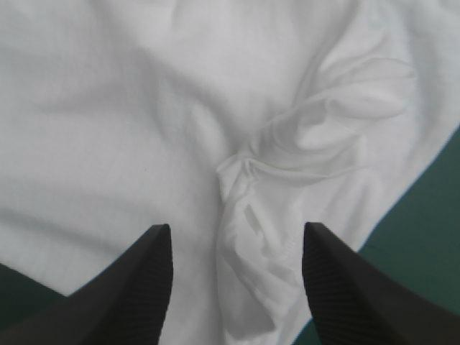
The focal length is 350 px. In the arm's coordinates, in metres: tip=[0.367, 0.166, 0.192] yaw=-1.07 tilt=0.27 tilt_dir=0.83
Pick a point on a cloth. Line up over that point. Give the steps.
Cloth: at (130, 98)
Spot straight below the gripper: (245, 190)
Gap right in the picture ~ -0.070 m
Gap up in the picture ~ 0.055 m
Picture right, in the arm's axes = (cos(yaw), sin(yaw)) = (cos(-1.07), sin(-1.07)) = (0.480, -0.877)
Picture up, in the arm's axes = (-sin(yaw), cos(yaw)) = (0.877, 0.480)
Move = gap right * picture right + gap up * picture up = -0.070 * (0.480, -0.877) + 0.055 * (0.877, 0.480) = (0.015, 0.088) m
New position = tip + move = (0.367, 0.166) + (0.015, 0.088) = (0.382, 0.254) m
Length of the move = sqrt(0.015**2 + 0.088**2) = 0.089 m
Lined up already (within 0.02 m)? 0.089 >= 0.02, so no
